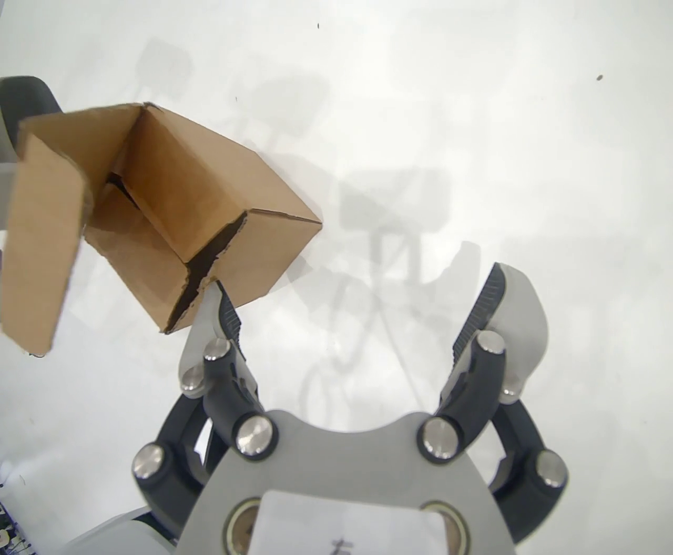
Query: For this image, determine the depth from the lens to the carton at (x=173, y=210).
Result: 111mm
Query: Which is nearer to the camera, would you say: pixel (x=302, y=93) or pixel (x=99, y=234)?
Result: Pixel (x=99, y=234)
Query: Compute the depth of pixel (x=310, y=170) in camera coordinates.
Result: 178mm
